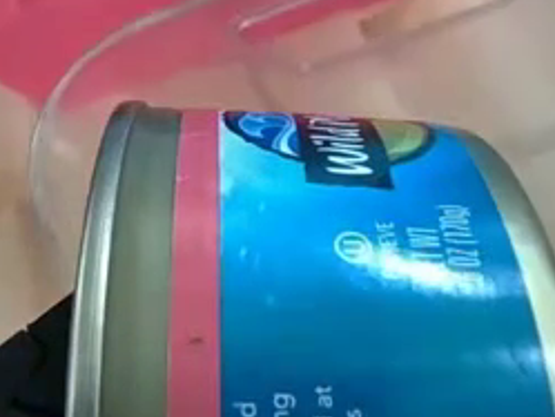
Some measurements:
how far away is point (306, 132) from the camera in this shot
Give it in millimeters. Approx. 76 mm.
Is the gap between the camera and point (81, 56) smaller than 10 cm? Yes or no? No.
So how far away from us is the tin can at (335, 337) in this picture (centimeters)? Approx. 5.8 cm.
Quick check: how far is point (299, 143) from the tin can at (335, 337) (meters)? Approx. 0.023 m.
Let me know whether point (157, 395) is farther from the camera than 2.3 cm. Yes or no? Yes.
